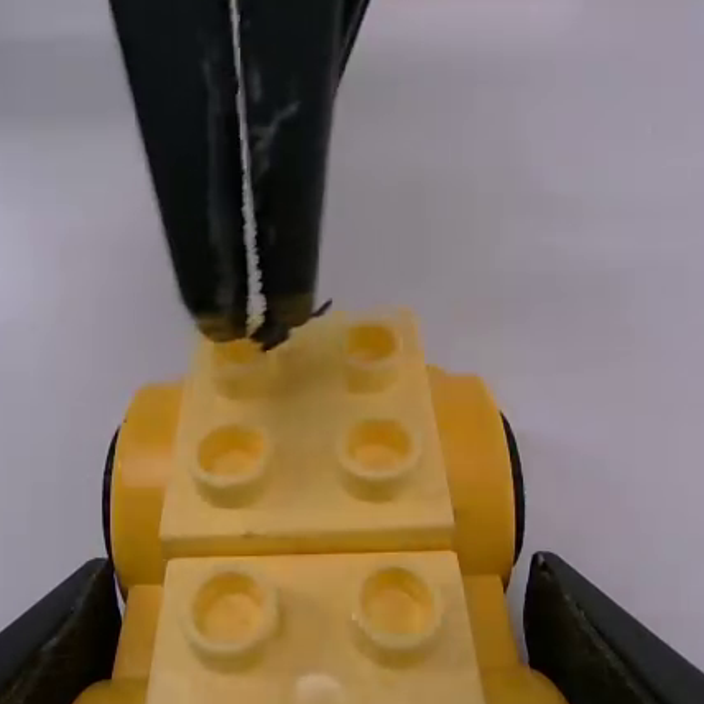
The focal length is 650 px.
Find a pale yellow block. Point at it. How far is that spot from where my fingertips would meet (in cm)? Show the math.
Where the fingertips would meet: pixel (325, 594), depth ≈ 9.5 cm
Pale yellow block: pixel (486, 596), depth ≈ 8.2 cm
Ahead = object depth − fingertip depth = 8.2 − 9.5 = -1.3 cm
Right of the fingertips ≈ 2.0 cm
Down from the fingertips ≈ -0.5 cm
Straight-line distance = √(ahead² + right² + down²) = √((-1.3)² + 2.0² + (-0.5)²) = 2.4 cm
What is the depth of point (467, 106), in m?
0.226
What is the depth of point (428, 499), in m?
0.072
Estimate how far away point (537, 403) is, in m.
0.132
